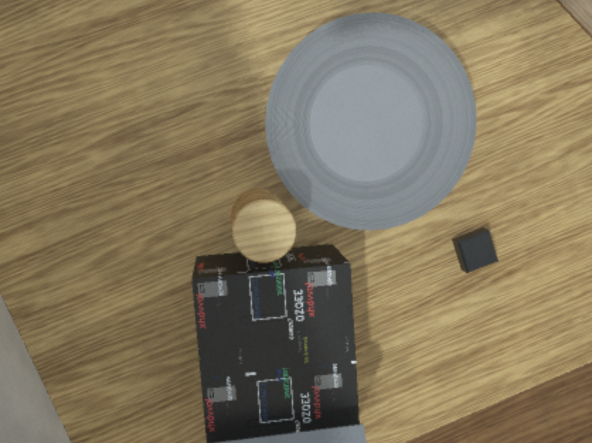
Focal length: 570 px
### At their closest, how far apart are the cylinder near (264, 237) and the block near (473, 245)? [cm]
12.2

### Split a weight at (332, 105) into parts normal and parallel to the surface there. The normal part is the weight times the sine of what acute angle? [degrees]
90

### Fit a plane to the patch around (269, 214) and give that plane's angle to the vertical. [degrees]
90

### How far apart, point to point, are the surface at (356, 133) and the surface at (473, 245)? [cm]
11.5

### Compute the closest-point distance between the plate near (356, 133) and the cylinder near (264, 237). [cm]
0.8

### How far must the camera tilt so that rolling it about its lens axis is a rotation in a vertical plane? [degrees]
78

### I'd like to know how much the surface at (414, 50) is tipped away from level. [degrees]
32

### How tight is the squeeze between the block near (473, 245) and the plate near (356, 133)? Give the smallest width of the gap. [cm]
3.5

